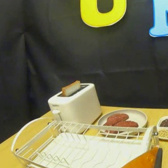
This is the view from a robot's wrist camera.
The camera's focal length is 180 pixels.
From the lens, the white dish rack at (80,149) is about 22 inches away.
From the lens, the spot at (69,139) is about 25 inches away.
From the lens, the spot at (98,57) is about 36 inches away.
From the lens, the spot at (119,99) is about 37 inches away.
